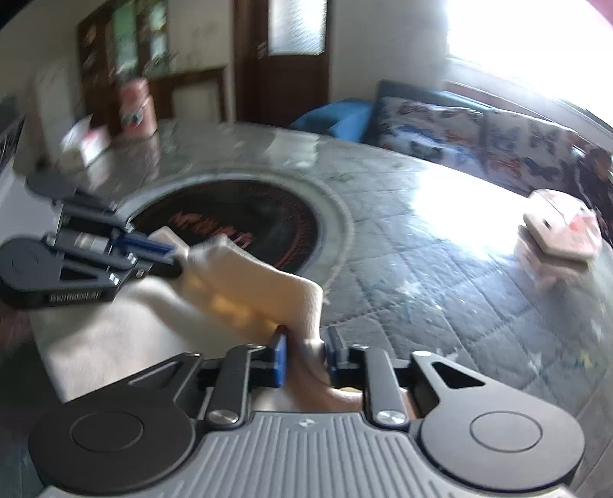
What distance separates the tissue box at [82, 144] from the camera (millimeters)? ~429mm
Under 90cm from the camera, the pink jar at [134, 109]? yes
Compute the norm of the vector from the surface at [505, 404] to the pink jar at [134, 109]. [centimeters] ~76.0cm
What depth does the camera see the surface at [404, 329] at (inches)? ~7.5in
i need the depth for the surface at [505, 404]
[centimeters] ~5.2cm
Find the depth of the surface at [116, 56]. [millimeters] ~2588mm
